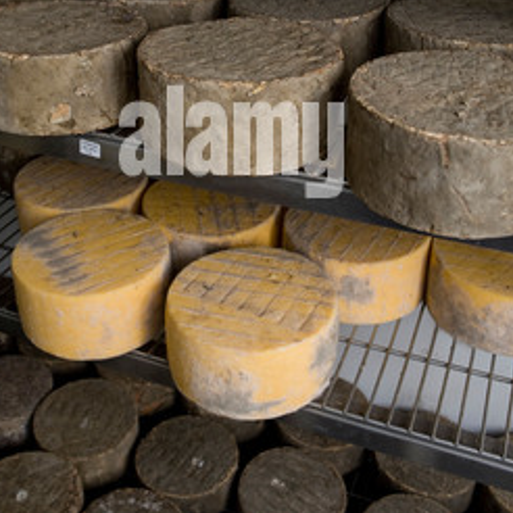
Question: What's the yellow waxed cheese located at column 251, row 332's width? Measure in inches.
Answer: 7.7 in

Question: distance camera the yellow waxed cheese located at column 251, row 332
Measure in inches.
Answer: 47.3 in

